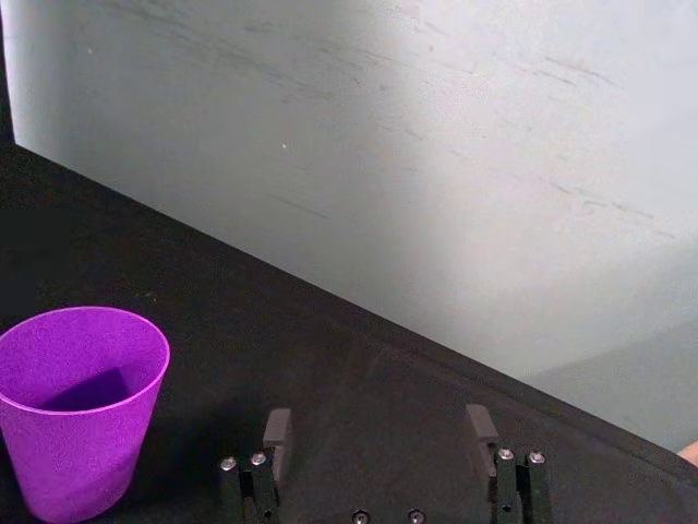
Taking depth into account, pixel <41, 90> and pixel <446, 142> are seventy-eight centimetres apart.
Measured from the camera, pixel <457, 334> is seventy-four centimetres away.
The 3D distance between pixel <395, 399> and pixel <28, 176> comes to forty-three centimetres.
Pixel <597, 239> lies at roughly sixty-one centimetres from the camera.
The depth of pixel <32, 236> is thirty-seven centimetres.
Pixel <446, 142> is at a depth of sixty-three centimetres.
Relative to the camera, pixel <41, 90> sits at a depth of eighty-three centimetres.
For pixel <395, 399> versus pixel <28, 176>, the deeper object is pixel <28, 176>.
